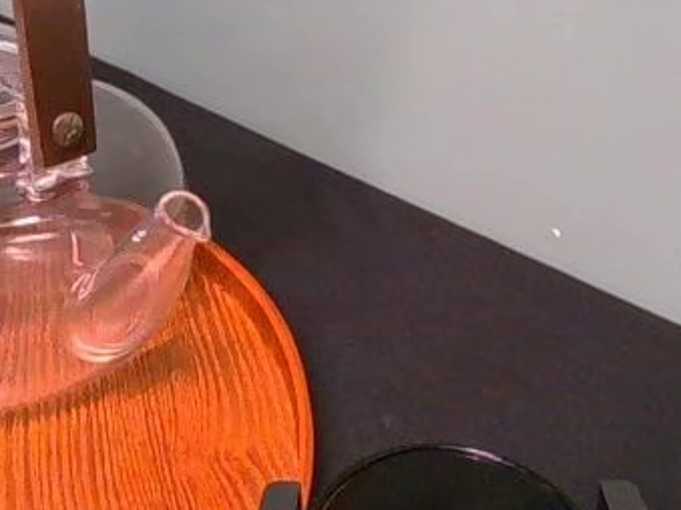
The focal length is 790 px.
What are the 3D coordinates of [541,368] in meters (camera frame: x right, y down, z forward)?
(0.081, 0.046, 0.313)

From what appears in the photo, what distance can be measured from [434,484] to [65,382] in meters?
0.132

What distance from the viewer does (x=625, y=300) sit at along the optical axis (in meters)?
0.361

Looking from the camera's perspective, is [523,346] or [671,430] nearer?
[671,430]

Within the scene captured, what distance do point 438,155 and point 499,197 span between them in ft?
0.130

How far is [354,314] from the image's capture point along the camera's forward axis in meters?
0.338

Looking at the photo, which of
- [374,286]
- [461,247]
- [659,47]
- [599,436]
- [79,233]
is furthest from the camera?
[461,247]

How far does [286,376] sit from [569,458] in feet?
0.343

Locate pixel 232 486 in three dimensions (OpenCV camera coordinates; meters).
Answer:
(-0.033, 0.072, 0.248)

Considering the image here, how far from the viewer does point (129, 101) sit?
1.018 feet

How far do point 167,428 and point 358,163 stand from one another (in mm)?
221

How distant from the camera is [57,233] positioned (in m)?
0.246

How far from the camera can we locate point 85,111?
23.7 cm

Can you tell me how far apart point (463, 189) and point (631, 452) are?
173mm

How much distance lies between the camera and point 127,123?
0.287 meters

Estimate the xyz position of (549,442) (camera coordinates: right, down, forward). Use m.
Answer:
(0.075, 0.068, 0.277)

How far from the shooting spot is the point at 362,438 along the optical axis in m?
0.275

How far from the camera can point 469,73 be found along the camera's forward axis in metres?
0.381

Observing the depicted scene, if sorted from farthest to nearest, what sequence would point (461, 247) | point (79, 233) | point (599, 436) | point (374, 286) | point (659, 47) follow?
point (461, 247) > point (374, 286) > point (659, 47) > point (599, 436) > point (79, 233)

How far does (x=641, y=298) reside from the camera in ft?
1.171

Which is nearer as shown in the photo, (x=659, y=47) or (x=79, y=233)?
(x=79, y=233)

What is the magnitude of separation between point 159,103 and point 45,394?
0.986 ft

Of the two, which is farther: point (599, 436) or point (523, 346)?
point (523, 346)
